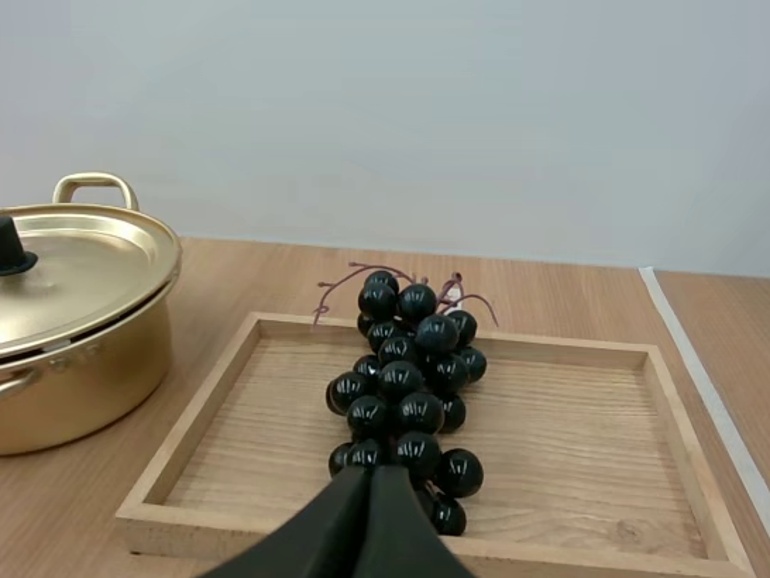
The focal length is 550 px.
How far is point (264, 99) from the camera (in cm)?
41.5
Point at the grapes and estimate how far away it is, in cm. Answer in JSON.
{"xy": [405, 388], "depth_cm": 25.1}
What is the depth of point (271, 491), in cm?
25.7
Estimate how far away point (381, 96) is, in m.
0.408
